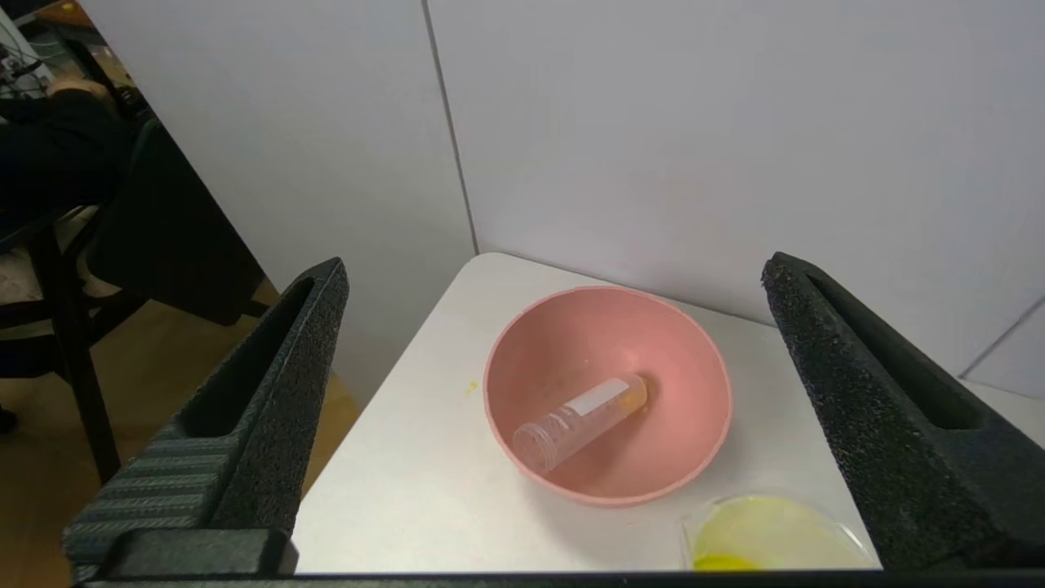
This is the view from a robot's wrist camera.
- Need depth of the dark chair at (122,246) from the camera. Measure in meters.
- 0.801 meters
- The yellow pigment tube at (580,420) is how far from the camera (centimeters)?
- 33.2 centimeters
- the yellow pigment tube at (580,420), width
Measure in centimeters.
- 3.1 centimeters
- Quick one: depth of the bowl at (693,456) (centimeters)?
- 29.9 centimeters
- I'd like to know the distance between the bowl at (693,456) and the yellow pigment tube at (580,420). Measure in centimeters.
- 7.0 centimeters
